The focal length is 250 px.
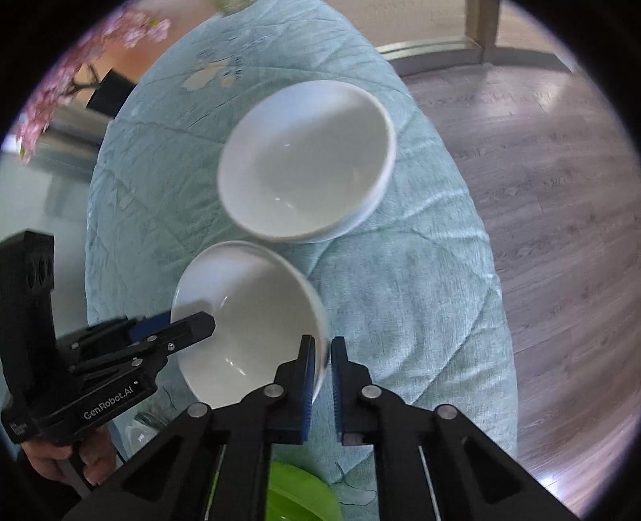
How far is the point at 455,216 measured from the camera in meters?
0.144

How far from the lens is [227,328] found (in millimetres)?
157

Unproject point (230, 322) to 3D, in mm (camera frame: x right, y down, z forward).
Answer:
(-62, 32, 156)

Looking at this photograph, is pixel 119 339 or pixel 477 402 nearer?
pixel 119 339

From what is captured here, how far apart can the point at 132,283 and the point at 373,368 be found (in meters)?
0.318

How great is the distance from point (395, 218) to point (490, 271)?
0.075 metres

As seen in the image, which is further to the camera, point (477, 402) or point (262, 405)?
point (477, 402)

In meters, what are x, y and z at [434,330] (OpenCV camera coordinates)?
(0.073, 0.035, 0.146)

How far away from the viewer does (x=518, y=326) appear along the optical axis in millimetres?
497

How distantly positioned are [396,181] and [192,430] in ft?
0.581

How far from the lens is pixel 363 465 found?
15.4 centimetres

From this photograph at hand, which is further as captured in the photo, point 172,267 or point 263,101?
point 172,267

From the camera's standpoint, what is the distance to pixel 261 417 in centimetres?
6.4

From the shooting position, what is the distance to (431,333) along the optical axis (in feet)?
0.482

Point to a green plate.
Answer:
(297, 497)

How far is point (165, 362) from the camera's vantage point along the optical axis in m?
0.109

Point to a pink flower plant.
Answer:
(65, 72)

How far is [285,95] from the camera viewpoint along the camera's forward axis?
0.125 metres

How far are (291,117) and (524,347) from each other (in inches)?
28.94
